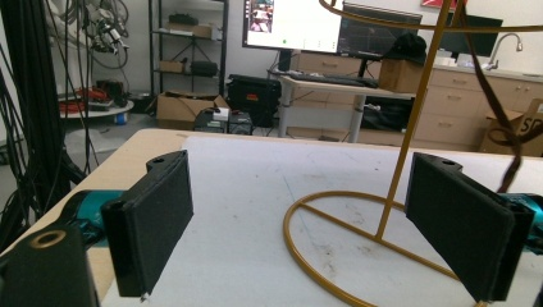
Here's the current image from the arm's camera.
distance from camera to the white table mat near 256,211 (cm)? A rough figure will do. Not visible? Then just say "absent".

Its depth is about 27 cm.

